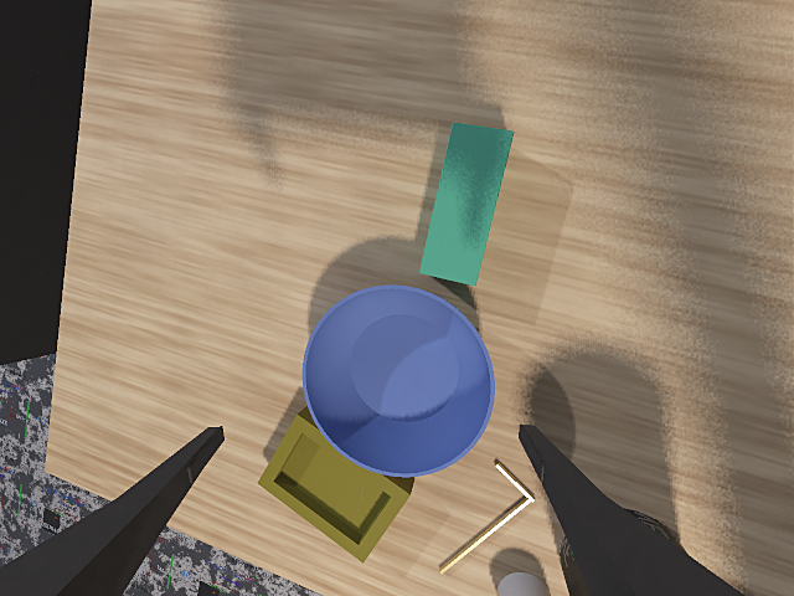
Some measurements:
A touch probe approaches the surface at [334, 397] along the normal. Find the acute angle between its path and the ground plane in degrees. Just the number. 38
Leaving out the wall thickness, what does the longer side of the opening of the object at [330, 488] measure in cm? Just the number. 6.8
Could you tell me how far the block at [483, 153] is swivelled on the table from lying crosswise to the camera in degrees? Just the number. 78
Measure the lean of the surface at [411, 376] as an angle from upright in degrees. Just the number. 90
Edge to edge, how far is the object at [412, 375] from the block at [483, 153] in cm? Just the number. 0.9
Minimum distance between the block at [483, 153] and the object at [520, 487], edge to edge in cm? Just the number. 11.0
